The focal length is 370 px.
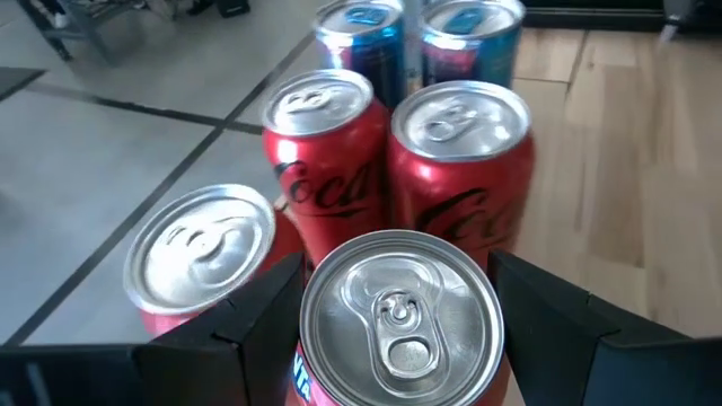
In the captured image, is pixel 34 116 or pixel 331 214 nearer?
pixel 331 214

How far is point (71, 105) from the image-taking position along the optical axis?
2.352m

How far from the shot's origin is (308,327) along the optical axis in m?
0.099

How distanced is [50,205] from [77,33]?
1.829 metres

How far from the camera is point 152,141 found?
1957 mm

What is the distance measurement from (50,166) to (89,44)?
1586 mm

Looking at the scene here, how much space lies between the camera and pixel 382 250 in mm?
111

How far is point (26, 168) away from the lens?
195.2 cm

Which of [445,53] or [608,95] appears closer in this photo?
[445,53]

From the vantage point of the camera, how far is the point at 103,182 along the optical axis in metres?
1.791

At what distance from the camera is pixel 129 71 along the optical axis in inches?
101.37

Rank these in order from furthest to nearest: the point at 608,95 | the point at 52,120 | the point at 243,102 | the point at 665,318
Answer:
the point at 52,120
the point at 243,102
the point at 608,95
the point at 665,318

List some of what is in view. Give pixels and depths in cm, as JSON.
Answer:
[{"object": "red Fanta can", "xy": [397, 321], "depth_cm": 9.7}]

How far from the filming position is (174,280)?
0.381ft

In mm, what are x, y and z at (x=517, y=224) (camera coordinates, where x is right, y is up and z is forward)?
(71, -8, 168)

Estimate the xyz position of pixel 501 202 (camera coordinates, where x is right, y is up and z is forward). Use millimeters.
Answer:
(56, 2, 148)

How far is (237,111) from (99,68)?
1.476m

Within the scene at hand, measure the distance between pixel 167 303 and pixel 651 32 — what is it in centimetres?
62.4
